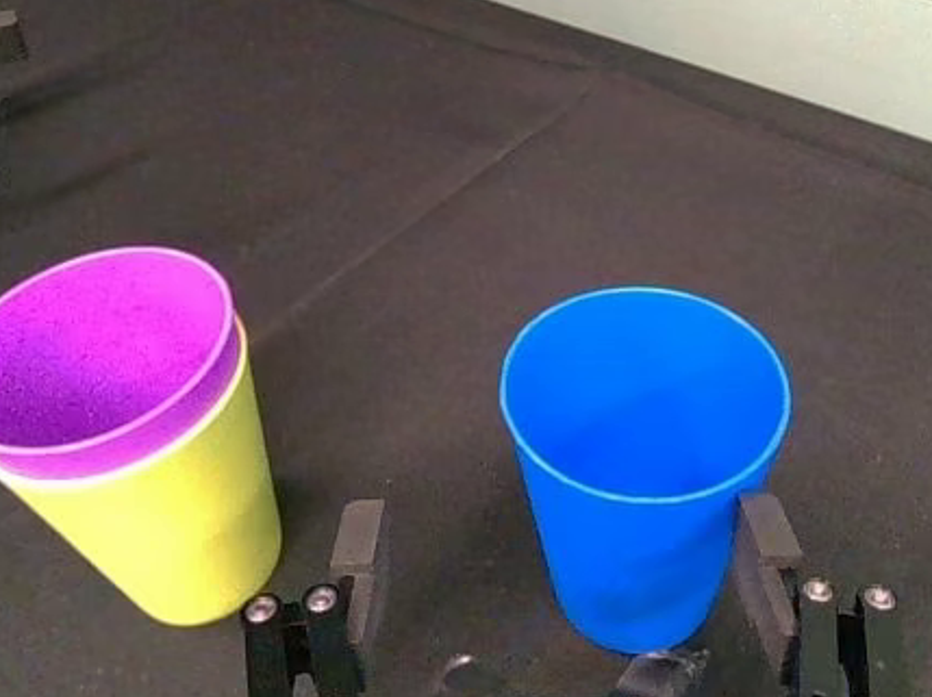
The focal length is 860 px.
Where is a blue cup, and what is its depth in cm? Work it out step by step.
Pixel: (644, 398)
Edges: (615, 289), (708, 613)
Apparent span = sqrt((708 - 615)^2 + (613 - 289)^2) = 337 px
Actual span: about 8.5 cm
Depth = focal length * actual span / apparent span = 860 * 8.5 / 337 = 21.7 cm
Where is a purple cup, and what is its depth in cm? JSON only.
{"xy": [98, 357], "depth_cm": 22.5}
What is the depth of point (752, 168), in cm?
38.7
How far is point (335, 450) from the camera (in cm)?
28.1
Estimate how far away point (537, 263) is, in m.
0.346
